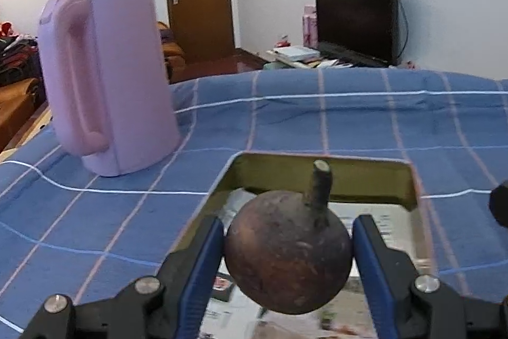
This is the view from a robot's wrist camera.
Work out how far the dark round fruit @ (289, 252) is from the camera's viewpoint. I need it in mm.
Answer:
100
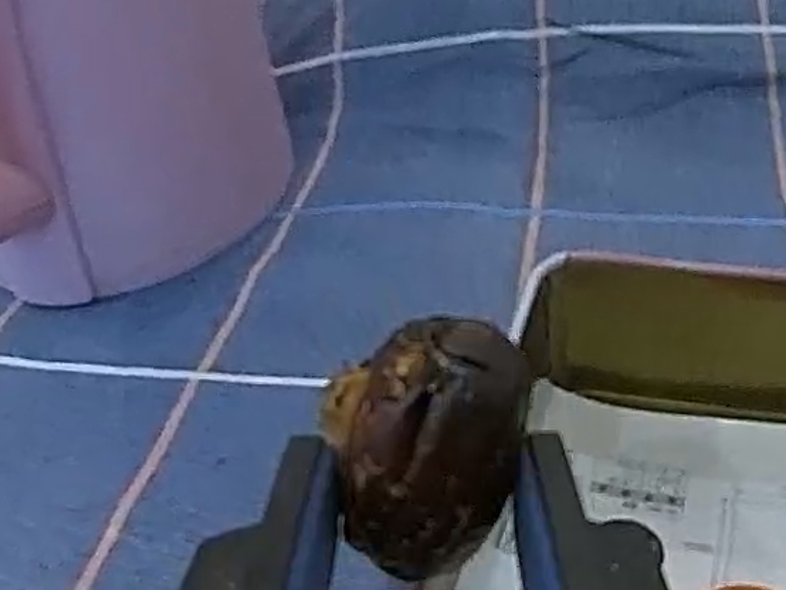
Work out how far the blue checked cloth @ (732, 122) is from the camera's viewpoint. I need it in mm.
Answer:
311
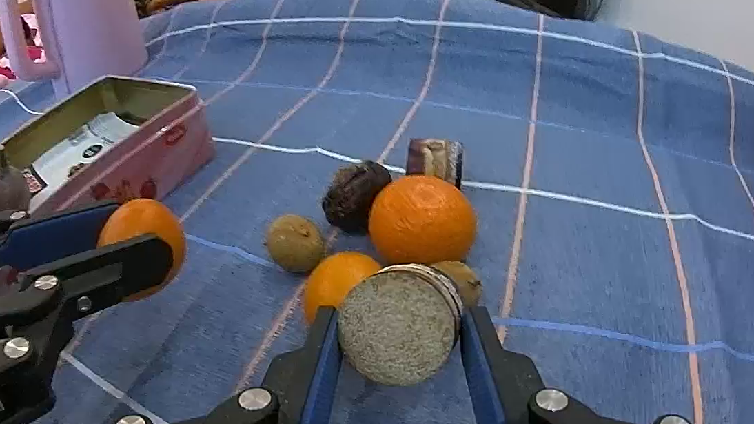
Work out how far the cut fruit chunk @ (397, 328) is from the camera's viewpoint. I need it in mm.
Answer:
108
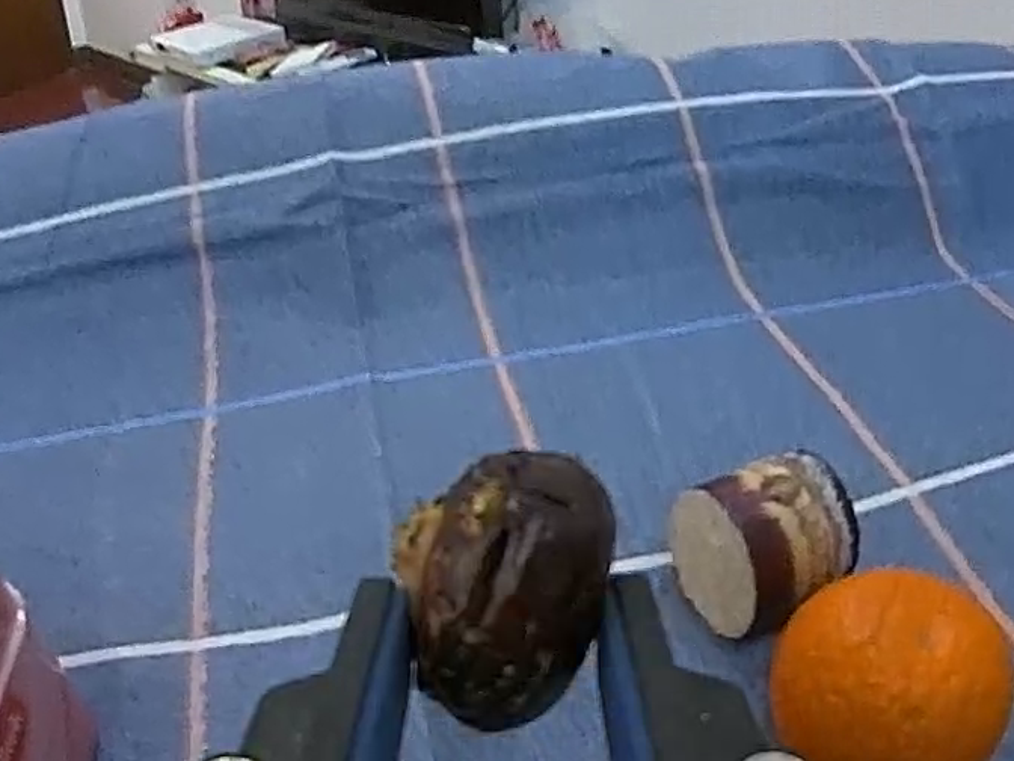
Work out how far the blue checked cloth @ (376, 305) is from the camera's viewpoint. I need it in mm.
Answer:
300
